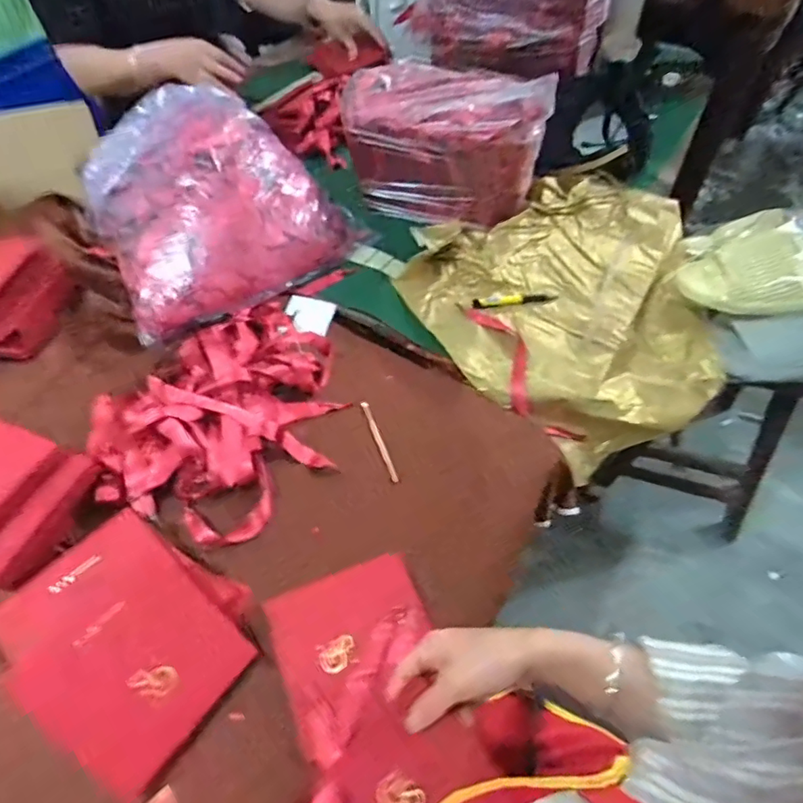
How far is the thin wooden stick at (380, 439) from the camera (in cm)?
62.6
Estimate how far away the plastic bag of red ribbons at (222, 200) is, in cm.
77.8
